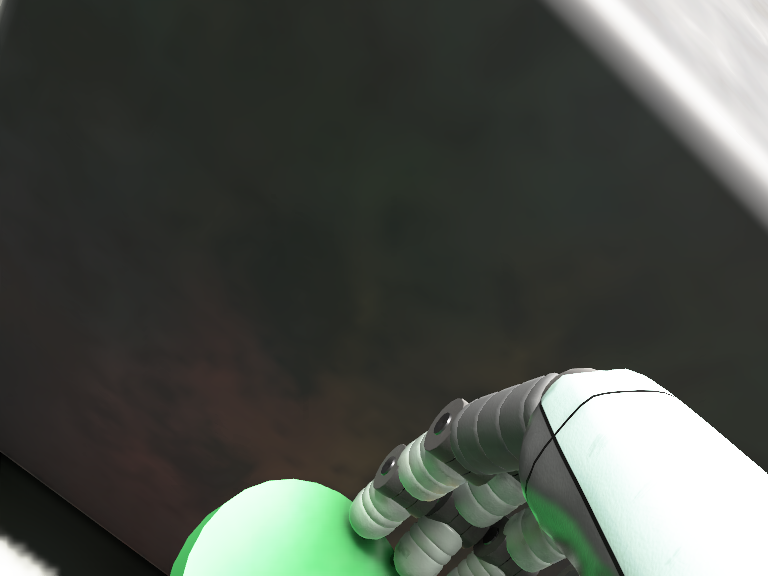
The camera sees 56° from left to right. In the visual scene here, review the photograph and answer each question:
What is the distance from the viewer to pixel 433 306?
0.875 ft

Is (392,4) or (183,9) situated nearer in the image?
(392,4)

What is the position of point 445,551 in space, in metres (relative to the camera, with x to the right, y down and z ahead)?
(0.017, 0.073, 0.201)

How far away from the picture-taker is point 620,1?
0.641 feet

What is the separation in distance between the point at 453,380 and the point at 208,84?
0.14 m

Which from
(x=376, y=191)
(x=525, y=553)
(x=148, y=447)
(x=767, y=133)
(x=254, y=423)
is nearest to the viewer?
(x=525, y=553)

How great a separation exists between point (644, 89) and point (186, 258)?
0.19m

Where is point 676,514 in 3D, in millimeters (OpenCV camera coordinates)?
(37, 29, 92)

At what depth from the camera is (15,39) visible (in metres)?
0.26

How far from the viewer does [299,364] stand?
1.021ft

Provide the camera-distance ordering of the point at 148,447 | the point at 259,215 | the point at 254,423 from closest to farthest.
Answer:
the point at 259,215 → the point at 254,423 → the point at 148,447

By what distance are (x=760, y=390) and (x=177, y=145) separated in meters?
0.22

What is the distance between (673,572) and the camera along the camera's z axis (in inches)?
3.34

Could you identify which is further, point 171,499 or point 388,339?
point 171,499

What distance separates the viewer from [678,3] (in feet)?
0.76

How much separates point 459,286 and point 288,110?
0.275 feet

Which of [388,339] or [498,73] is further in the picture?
[388,339]

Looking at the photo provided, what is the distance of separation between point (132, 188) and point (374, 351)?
11.4 cm

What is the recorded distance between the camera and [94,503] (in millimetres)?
456

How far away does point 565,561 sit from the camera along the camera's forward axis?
32.8 cm

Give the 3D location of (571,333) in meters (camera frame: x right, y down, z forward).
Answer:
(0.065, 0.016, 0.252)

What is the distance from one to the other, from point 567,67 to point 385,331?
12.4 centimetres

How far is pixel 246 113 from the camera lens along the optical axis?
0.804 feet
